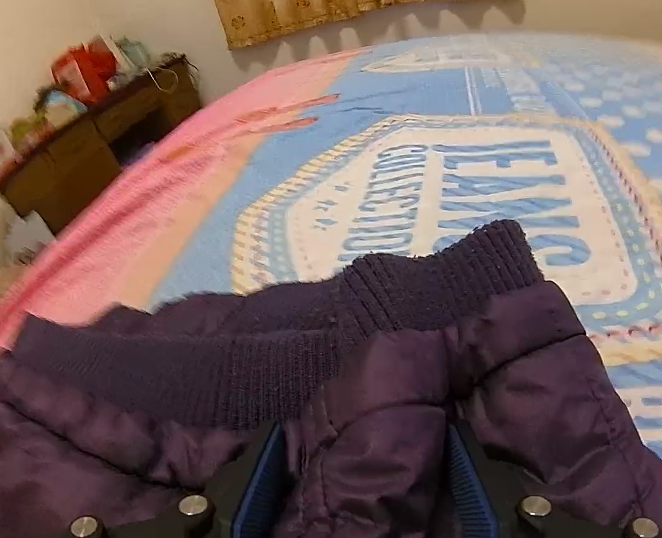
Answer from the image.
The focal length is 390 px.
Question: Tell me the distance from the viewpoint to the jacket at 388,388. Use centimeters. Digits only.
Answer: 10.1

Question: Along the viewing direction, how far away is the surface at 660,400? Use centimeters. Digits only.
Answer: 11.1

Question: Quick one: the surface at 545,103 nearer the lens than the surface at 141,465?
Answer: No.

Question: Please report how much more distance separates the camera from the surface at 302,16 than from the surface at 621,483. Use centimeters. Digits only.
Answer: 153.2

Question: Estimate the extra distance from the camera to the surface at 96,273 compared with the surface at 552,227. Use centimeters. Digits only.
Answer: 13.3

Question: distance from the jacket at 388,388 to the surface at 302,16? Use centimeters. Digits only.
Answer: 197.5

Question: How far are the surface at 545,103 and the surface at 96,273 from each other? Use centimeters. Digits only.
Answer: 51.6

